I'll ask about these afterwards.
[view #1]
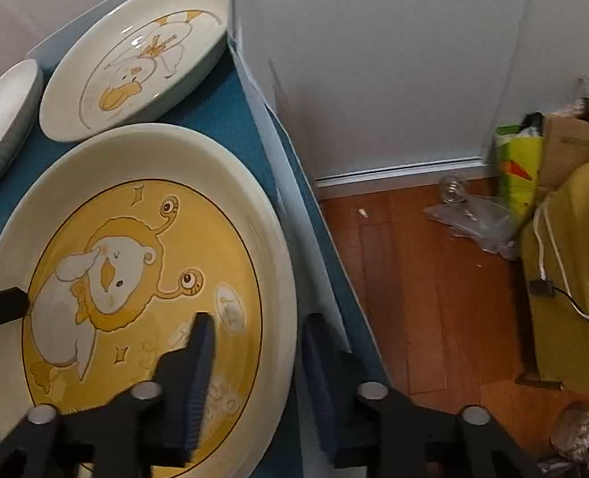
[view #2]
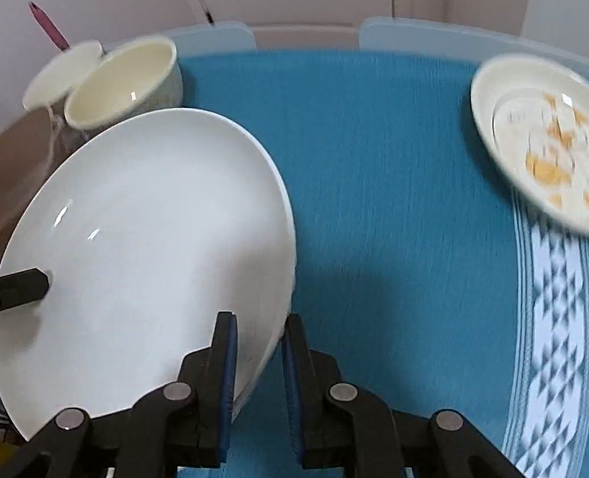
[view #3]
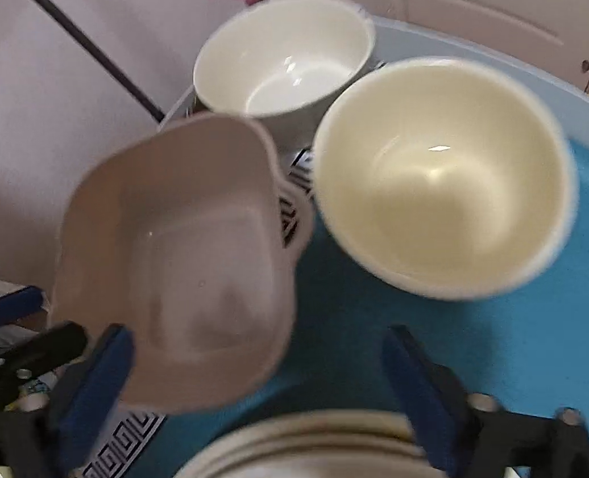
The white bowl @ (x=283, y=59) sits 8.7 inches from the camera.
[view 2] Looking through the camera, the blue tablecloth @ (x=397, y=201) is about 8.5 inches away.
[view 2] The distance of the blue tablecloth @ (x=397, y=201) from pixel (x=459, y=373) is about 4.4 inches.
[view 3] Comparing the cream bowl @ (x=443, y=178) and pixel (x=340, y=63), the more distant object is pixel (x=340, y=63).
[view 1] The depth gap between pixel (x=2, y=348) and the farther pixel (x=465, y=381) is 20.9 inches.
